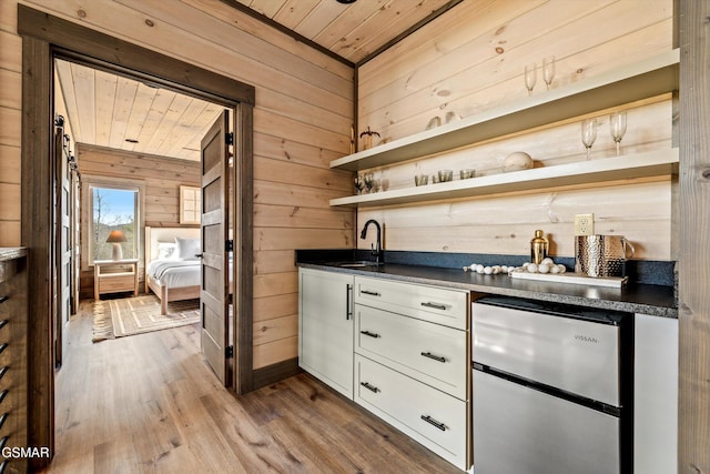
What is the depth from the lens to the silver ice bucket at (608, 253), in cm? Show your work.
Opposite edges: (574, 253), (634, 253)
True size across the view ≈ 26.3 cm
Size in the image = 634 − 574 = 60 px
Focal length ≈ 320 px
Depth = focal length × true size / size in the image = 320 × 26.3 / 60 = 140.3 cm
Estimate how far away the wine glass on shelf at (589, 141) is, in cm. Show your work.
Opposite edges: (589, 118), (589, 159)
True size across the view ≈ 18.5 cm
Size in the image = 159 − 118 = 41 px
Depth = focal length × true size / size in the image = 320 × 18.5 / 41 = 144.4 cm
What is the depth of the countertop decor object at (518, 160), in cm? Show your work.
Opposite edges: (502, 164), (533, 160)
True size across the view ≈ 16.5 cm
Size in the image = √((533 − 502)² + (164 − 160)²) = 31 px
Depth = focal length × true size / size in the image = 320 × 16.5 / 31 = 170.3 cm
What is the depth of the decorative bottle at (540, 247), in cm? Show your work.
Opposite edges: (538, 229), (539, 264)
True size across the view ≈ 18.0 cm
Size in the image = √((539 − 538)² + (264 − 229)²) = 35 px
Depth = focal length × true size / size in the image = 320 × 18.0 / 35 = 164.6 cm
